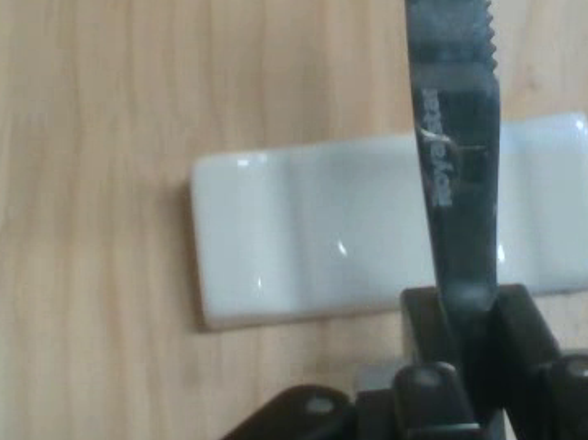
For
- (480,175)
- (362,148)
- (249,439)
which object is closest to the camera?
(249,439)

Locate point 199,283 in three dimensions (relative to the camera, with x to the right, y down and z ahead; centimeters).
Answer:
(-2.7, 1.8, 27.9)

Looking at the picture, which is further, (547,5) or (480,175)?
(547,5)

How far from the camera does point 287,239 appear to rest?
266mm

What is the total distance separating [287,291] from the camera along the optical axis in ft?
0.867

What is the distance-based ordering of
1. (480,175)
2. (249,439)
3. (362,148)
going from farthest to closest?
(362,148)
(480,175)
(249,439)

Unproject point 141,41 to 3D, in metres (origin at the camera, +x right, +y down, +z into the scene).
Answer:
(-0.046, -0.054, 0.297)

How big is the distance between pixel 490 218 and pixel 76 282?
14.8cm

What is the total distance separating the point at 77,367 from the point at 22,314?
0.022 meters

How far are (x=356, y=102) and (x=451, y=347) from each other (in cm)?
13.9

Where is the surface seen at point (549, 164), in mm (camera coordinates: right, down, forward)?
(68, -15, 265)

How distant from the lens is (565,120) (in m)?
0.267

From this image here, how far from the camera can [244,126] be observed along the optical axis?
289 mm

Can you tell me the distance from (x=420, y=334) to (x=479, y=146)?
0.109ft

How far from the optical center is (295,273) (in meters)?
0.264

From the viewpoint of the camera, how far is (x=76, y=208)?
287 millimetres

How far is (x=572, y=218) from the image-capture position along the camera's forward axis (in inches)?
10.35

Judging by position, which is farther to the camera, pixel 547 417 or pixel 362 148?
pixel 362 148

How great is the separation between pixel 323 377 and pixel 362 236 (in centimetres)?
4.0

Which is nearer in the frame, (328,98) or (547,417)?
(547,417)

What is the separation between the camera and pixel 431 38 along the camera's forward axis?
0.530 feet

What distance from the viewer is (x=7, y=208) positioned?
0.946ft

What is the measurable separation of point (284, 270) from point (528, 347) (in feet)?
0.385
